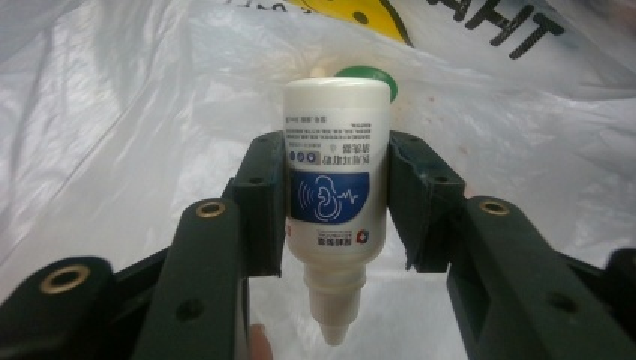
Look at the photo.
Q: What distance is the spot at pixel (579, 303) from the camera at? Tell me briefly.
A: Around 0.05 m.
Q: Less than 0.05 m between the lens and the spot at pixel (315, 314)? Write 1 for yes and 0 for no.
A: 0
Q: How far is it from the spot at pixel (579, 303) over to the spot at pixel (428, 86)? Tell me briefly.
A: Straight line: 0.26 m.
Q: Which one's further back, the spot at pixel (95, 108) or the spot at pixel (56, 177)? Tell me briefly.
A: Looks like the spot at pixel (95, 108).
